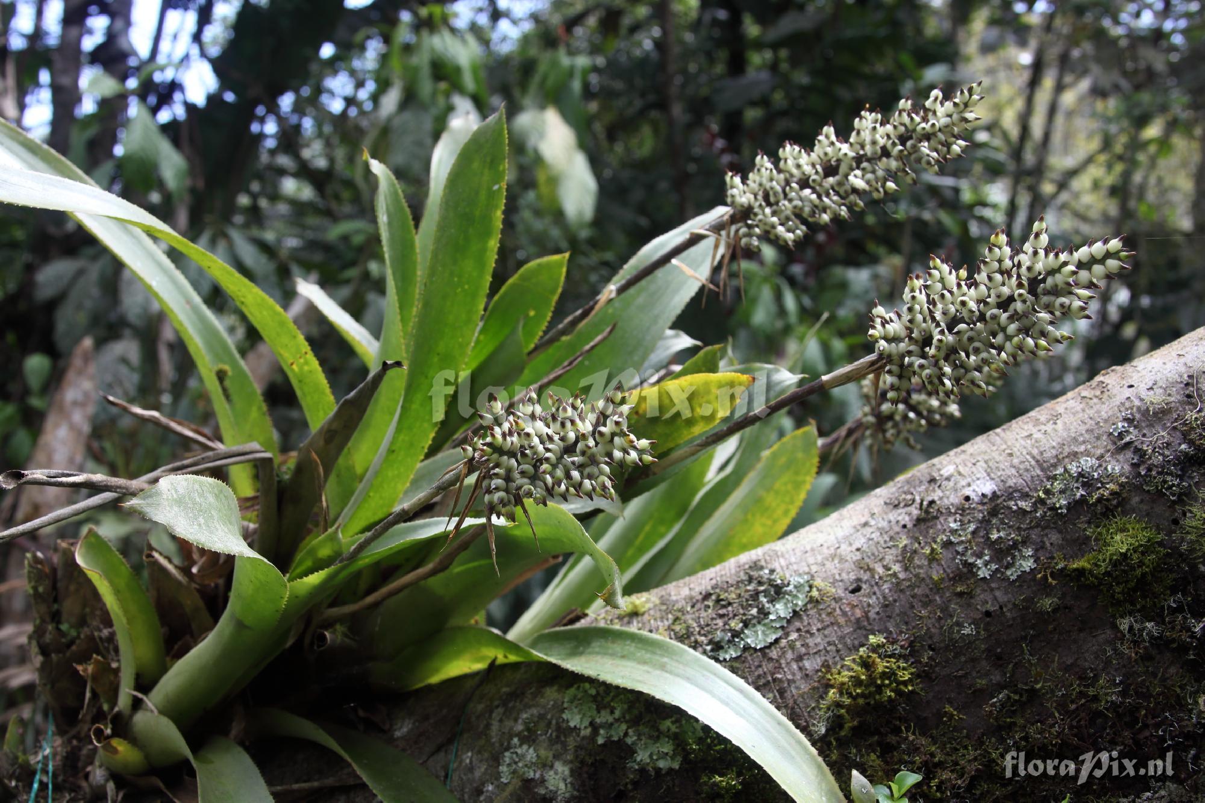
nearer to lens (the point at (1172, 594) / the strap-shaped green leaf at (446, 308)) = the point at (1172, 594)
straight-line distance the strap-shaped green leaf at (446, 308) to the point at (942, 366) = 0.354 meters
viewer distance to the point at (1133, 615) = 0.582 meters
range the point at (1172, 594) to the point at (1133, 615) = 0.025 meters
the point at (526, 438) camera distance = 0.495 meters
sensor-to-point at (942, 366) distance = 0.535 meters
